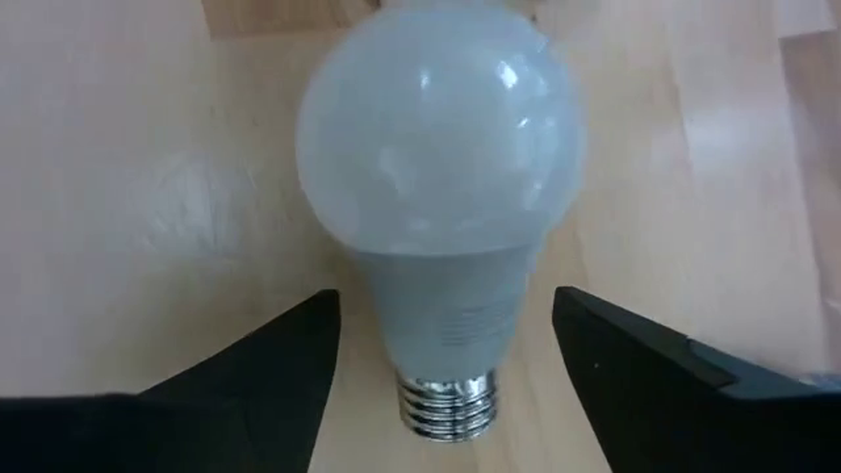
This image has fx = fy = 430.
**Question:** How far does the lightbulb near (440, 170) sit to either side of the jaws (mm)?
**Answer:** It comes to 7 millimetres to the left.

